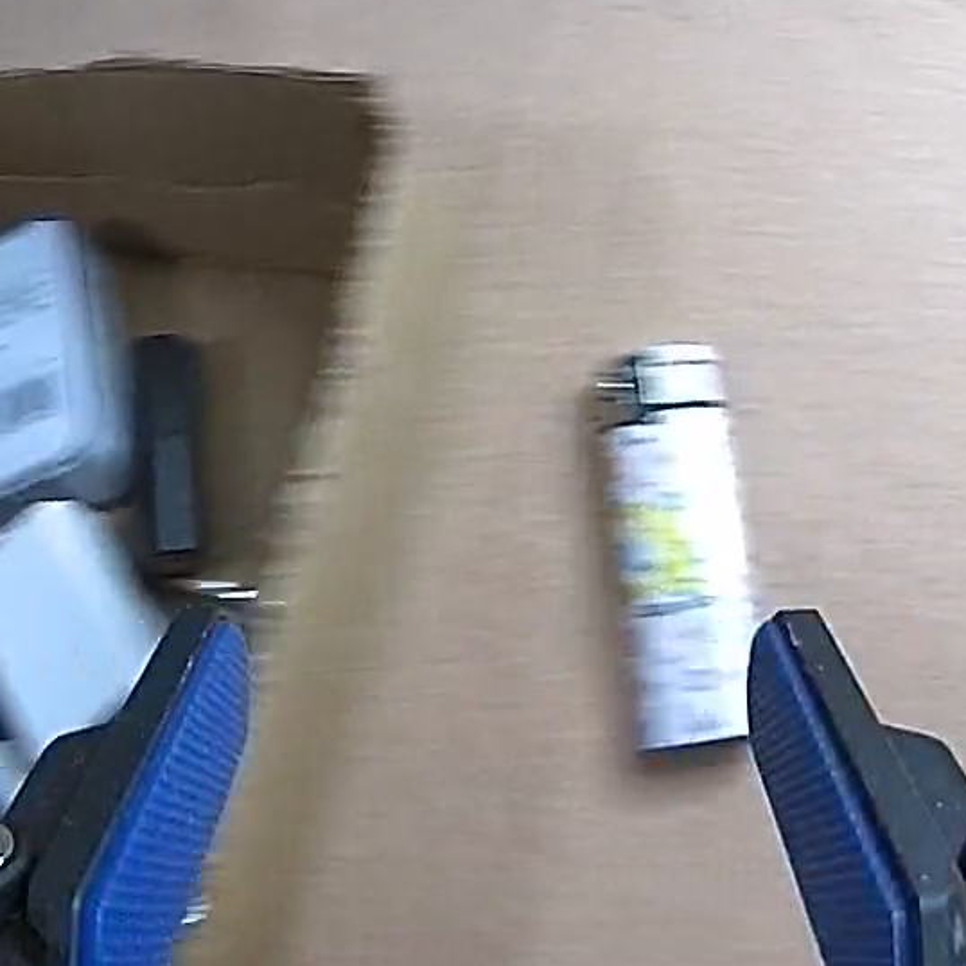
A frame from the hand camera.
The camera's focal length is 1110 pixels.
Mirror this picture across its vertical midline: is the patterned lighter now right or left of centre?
left
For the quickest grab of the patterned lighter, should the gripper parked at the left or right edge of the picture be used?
right
